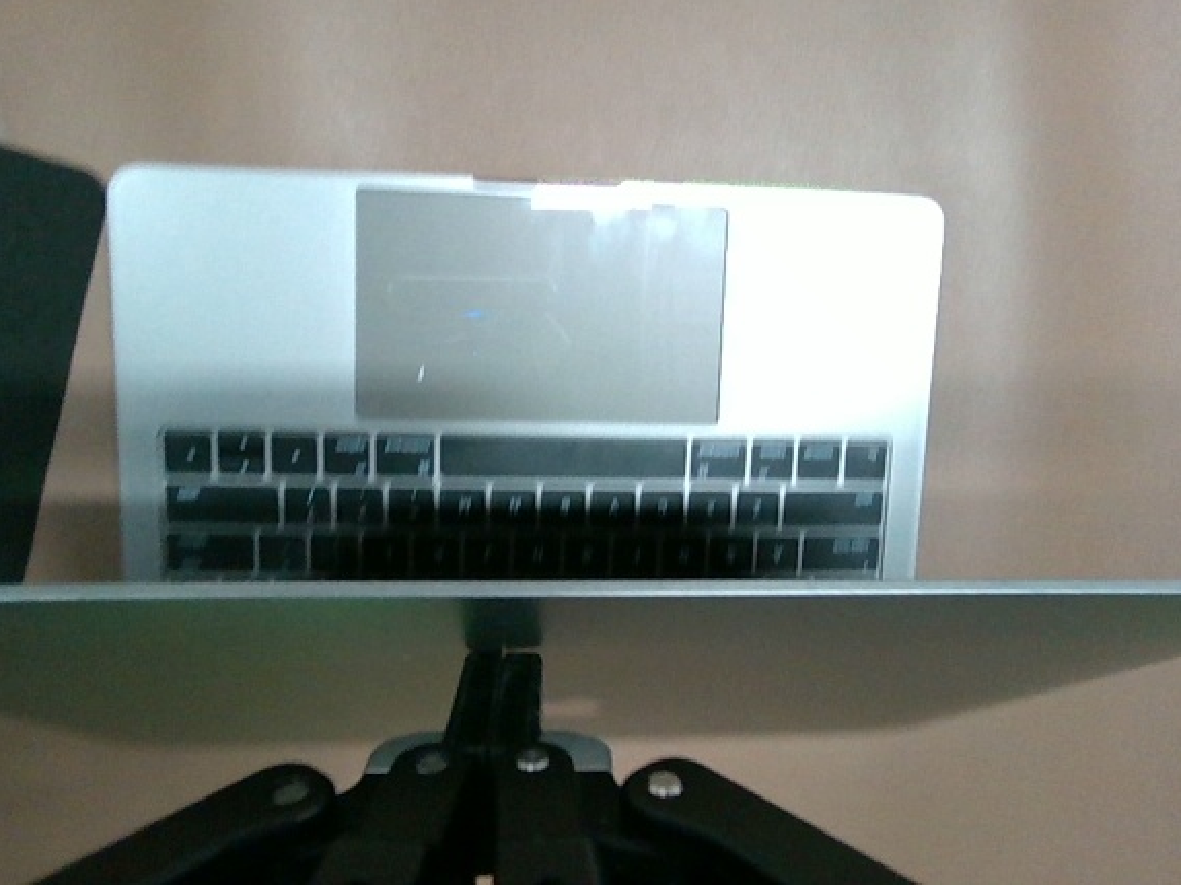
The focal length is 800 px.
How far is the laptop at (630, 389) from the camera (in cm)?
30.0
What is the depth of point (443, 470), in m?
0.30
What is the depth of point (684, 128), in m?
0.29
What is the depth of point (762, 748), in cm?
32.5
